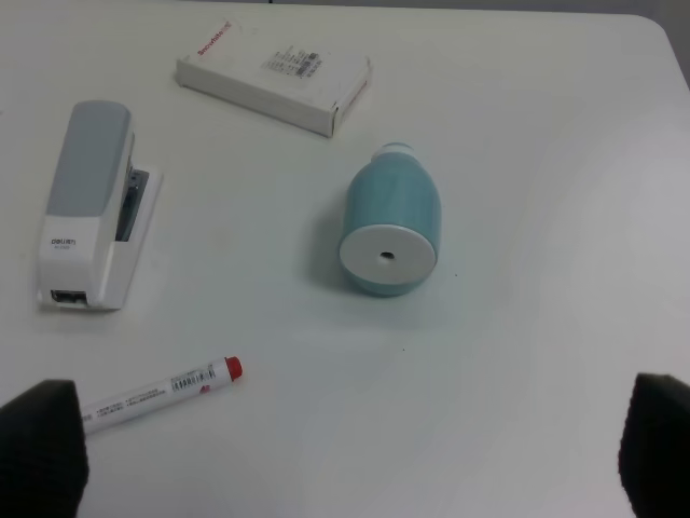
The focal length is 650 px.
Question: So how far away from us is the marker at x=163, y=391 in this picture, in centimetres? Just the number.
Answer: 39.6

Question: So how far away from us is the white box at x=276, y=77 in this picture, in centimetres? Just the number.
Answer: 53.8

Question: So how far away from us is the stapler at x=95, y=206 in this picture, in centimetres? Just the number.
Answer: 40.3

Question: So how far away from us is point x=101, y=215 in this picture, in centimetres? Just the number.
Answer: 40.3

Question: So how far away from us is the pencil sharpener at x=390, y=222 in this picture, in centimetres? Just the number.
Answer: 37.4

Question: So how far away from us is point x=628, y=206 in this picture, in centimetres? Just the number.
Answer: 50.1

